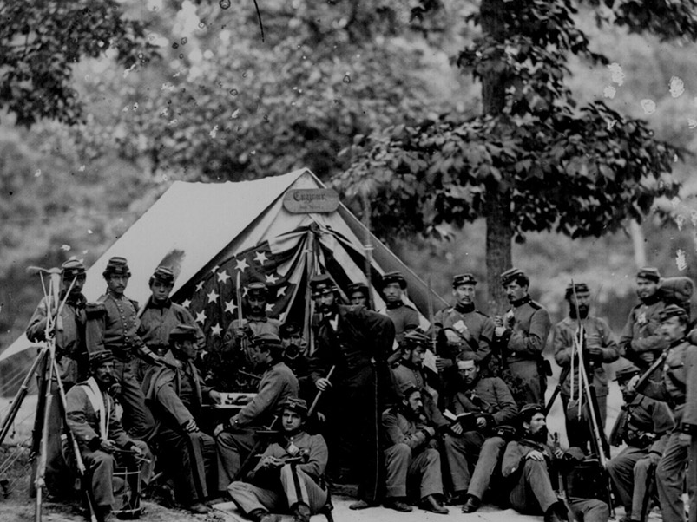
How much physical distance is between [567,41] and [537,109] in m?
0.79

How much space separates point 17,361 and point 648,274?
21.6 feet

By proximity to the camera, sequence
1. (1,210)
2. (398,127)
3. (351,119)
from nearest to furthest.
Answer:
1. (1,210)
2. (398,127)
3. (351,119)

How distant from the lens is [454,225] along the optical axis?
10.4 m

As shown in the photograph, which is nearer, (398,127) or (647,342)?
(647,342)

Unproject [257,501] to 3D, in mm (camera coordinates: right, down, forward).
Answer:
(-584, 1541, 6580)

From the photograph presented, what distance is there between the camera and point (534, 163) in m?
8.59

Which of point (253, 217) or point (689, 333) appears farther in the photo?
point (253, 217)

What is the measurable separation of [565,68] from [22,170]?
464 centimetres

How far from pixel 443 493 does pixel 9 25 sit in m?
4.48

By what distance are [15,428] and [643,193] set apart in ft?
18.3

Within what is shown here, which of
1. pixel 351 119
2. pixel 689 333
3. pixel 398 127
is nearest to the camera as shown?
pixel 689 333

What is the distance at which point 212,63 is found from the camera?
1077 centimetres

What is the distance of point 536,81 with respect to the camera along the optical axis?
28.8ft

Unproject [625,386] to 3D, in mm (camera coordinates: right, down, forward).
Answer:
(1921, 870, 7219)

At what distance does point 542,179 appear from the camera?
8.79 meters

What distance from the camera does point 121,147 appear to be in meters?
10.4

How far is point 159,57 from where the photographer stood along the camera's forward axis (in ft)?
28.4

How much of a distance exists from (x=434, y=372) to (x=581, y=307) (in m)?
1.22

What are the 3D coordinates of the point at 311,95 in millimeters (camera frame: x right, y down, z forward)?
(-412, -1826, 11284)

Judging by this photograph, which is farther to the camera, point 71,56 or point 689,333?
point 71,56

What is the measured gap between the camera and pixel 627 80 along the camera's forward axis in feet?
33.0

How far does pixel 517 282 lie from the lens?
7.65m
